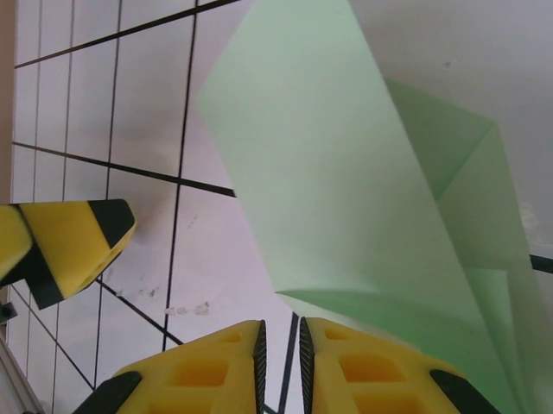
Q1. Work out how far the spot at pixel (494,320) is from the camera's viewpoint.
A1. 4.0 in.

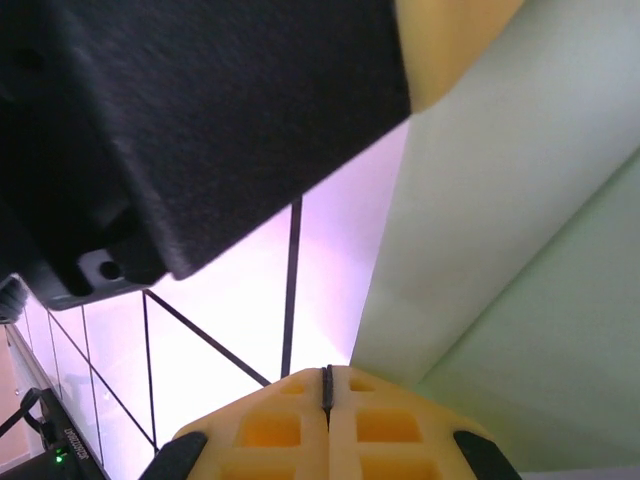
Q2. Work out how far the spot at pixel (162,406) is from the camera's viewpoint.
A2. 8.0 in.

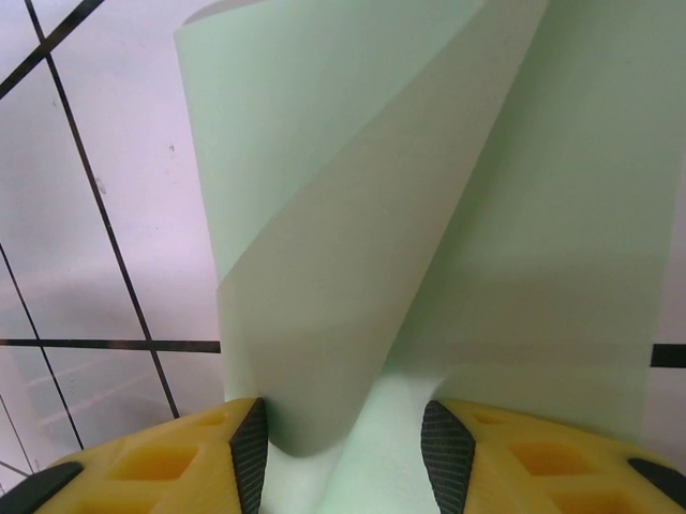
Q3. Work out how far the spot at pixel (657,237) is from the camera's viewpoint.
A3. 2.4 in.

